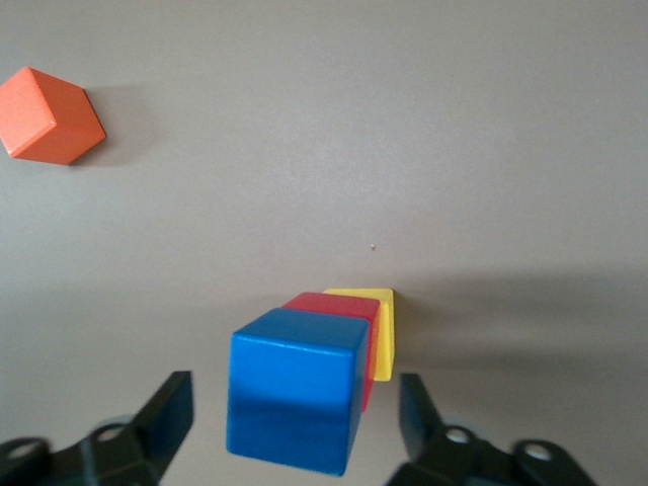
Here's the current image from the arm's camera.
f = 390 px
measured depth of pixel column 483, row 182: 265 millimeters
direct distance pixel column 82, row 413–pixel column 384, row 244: 315 millimeters
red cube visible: yes
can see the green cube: no
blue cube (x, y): column 294, row 400
